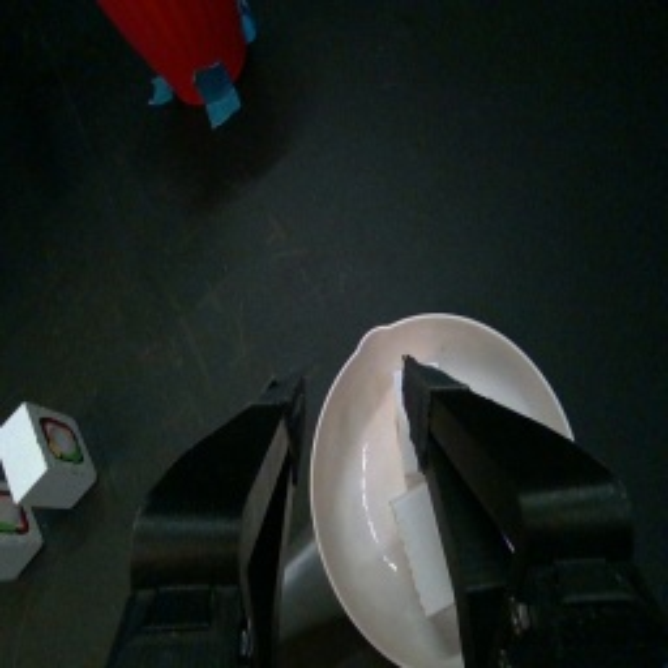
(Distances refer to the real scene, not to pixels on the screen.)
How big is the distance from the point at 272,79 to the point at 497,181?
0.574 feet

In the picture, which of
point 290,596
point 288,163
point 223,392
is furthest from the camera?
point 288,163

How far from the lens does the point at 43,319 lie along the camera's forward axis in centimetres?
28.4

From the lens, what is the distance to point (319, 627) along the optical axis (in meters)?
0.19

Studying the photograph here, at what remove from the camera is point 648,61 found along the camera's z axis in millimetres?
249

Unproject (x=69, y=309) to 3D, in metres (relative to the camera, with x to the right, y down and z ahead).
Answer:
(-0.185, -0.012, 0.282)

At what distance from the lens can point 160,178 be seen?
0.30m

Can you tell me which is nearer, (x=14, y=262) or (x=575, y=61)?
(x=575, y=61)

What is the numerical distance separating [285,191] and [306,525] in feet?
0.52

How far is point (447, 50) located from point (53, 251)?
1.002ft

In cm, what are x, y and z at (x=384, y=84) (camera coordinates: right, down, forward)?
(3.4, -12.9, 28.4)

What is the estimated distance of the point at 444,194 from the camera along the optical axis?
9.79 inches

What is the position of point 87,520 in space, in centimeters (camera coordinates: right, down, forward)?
(-14.3, 8.1, 23.3)

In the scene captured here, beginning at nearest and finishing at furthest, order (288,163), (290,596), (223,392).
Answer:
(290,596), (223,392), (288,163)

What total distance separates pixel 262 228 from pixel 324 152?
0.06 m

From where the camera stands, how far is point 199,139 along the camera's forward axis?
30.4cm

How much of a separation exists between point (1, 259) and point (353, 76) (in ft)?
0.94

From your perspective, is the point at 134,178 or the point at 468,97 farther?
the point at 134,178

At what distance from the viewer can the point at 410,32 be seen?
0.967 feet

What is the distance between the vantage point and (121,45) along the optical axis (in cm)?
36.0

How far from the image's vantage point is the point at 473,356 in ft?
0.68

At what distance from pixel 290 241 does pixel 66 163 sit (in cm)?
20.9

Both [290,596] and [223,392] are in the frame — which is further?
[223,392]
